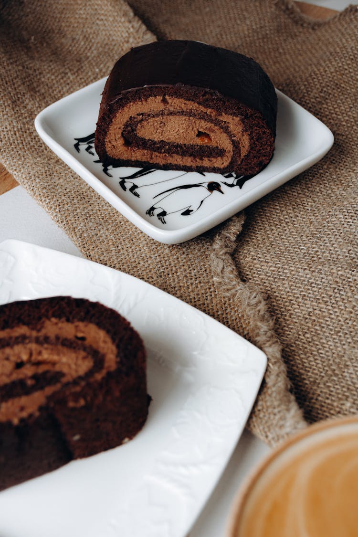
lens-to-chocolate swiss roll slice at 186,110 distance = 38 centimetres
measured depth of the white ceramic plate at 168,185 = 39 centimetres
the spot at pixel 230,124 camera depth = 38 centimetres
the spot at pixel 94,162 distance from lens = 40 centimetres
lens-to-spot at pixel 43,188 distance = 39 centimetres
